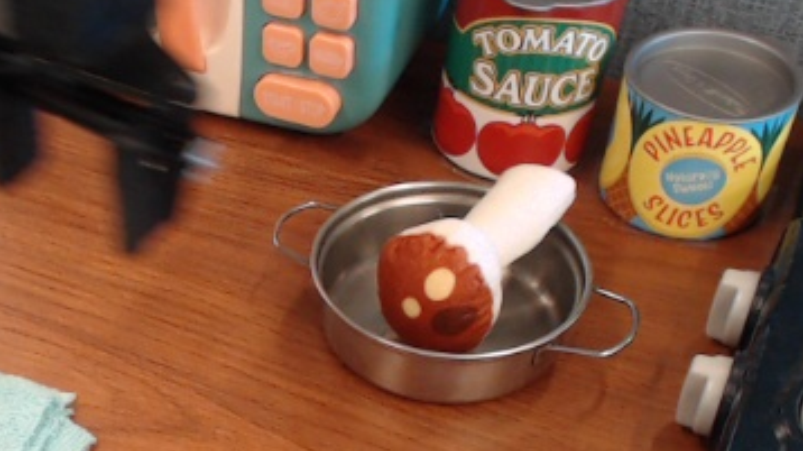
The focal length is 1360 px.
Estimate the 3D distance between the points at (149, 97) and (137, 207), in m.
0.035
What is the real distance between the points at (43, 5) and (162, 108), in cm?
4.5
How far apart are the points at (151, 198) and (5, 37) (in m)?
0.066
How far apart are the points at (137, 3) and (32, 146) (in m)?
0.078
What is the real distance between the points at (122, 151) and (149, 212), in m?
0.024
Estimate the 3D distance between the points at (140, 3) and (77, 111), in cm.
3.8
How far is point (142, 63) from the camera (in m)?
0.405
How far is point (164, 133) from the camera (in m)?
0.413
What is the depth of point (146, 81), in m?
0.400
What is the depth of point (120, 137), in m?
0.411
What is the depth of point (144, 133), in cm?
40.8
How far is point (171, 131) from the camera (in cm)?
41.3
